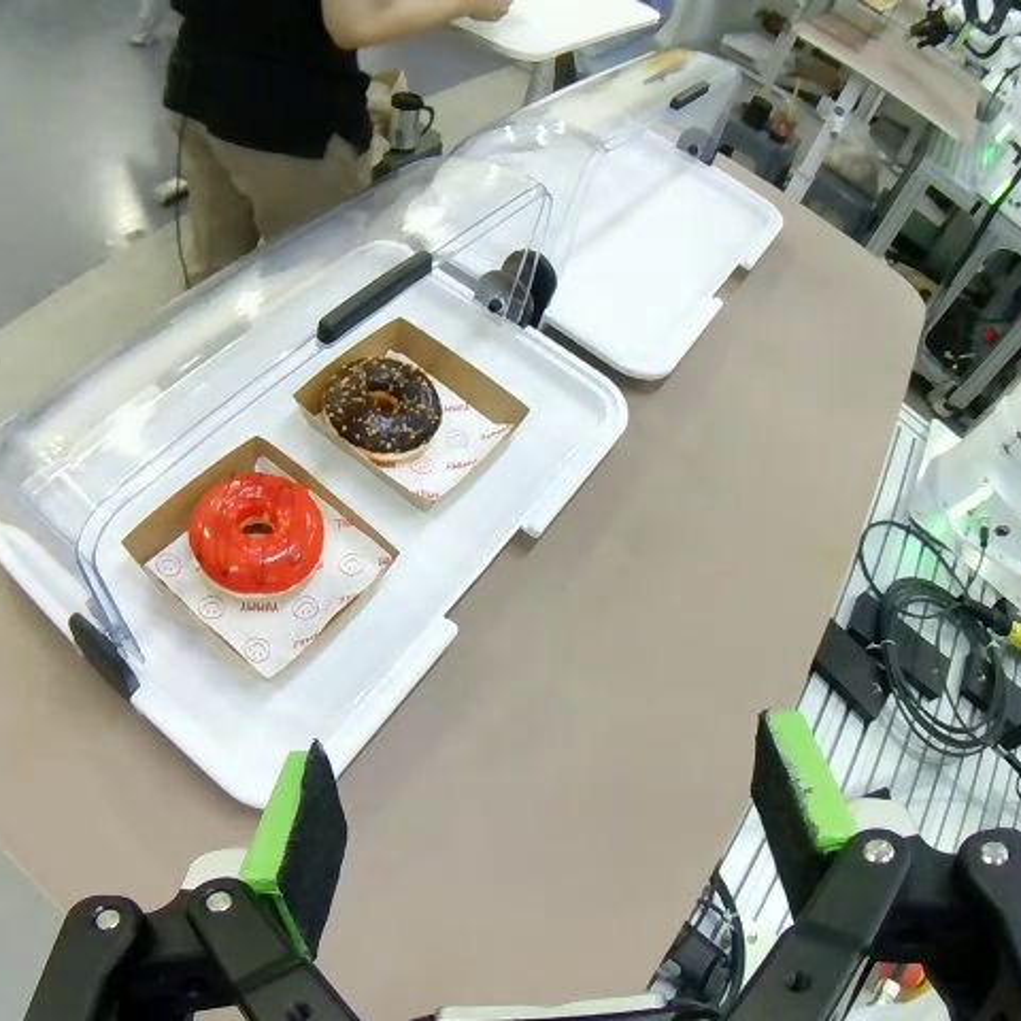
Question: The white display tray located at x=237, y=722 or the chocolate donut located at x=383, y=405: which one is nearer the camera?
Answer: the white display tray

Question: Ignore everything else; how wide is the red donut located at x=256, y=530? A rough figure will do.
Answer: roughly 93 mm

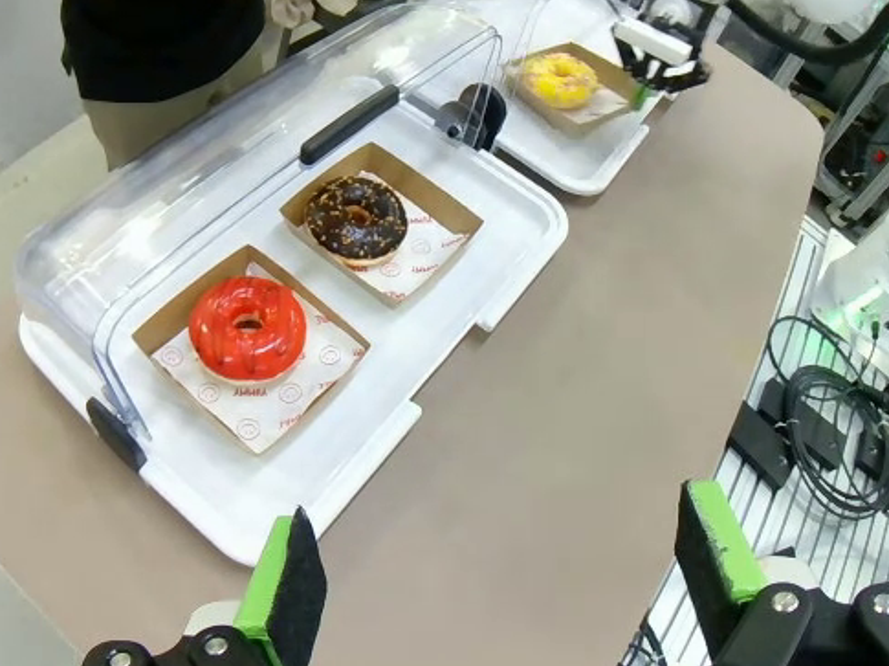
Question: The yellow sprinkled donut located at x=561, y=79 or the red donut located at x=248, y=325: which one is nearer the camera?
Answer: the red donut

